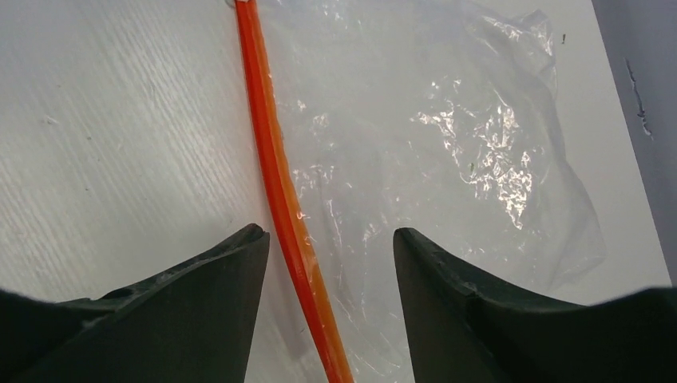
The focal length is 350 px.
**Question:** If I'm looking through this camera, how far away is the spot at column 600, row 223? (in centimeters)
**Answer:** 37.1cm

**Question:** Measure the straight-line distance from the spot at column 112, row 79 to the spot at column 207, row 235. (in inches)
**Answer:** 3.8in

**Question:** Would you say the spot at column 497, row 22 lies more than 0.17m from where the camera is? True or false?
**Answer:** True

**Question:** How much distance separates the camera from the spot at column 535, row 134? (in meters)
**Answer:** 0.327m

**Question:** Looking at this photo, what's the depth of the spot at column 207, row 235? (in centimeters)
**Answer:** 19.8cm

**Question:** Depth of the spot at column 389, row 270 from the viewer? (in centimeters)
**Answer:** 25.2cm

